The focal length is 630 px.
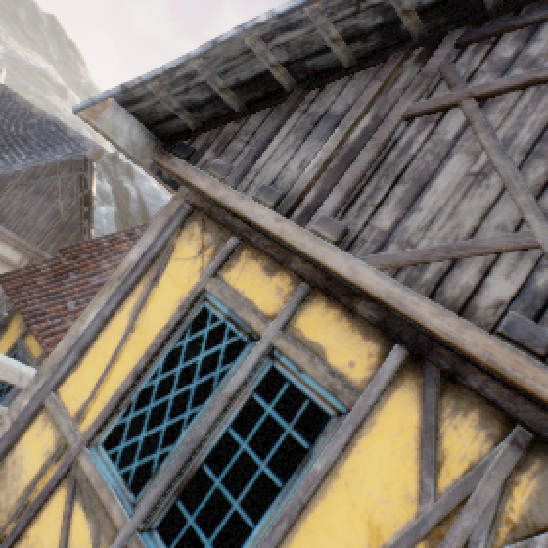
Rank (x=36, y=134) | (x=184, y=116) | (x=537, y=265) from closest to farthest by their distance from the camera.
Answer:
(x=537, y=265), (x=184, y=116), (x=36, y=134)

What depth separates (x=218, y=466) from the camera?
3.81 meters

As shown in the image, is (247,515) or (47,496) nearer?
(247,515)

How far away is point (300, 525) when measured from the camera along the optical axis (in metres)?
3.39

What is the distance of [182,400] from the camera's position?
4.17m

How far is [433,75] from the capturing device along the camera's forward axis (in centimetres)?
383

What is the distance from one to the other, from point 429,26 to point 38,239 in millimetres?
13943

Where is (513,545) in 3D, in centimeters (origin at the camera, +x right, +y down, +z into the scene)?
(98, 109, 282)

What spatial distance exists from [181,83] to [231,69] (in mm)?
423

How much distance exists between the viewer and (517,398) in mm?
3025

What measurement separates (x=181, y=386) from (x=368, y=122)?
6.94 ft

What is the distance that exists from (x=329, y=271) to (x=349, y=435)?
88 centimetres

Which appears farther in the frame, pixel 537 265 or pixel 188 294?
pixel 188 294

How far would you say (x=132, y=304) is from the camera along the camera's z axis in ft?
16.0

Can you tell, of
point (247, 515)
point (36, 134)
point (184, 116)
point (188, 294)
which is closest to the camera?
point (247, 515)

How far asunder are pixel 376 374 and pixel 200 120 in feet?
8.27

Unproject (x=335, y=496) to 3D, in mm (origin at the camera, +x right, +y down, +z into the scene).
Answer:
(300, 1080, 3355)

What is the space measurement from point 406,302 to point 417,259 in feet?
0.83

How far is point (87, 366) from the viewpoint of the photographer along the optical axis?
4828 millimetres

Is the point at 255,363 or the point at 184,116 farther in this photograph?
the point at 184,116

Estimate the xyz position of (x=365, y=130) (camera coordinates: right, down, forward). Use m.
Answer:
(0.58, -0.95, 3.98)

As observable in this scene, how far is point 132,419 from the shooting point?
4338mm

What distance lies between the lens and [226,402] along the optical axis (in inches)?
155
